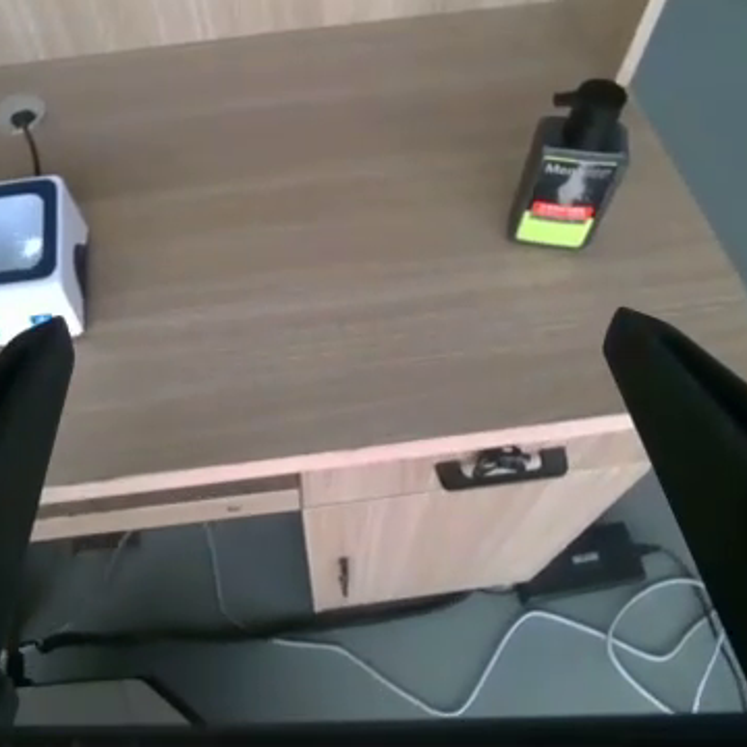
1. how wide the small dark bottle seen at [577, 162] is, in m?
0.064 m
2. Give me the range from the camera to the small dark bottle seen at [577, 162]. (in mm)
471 mm
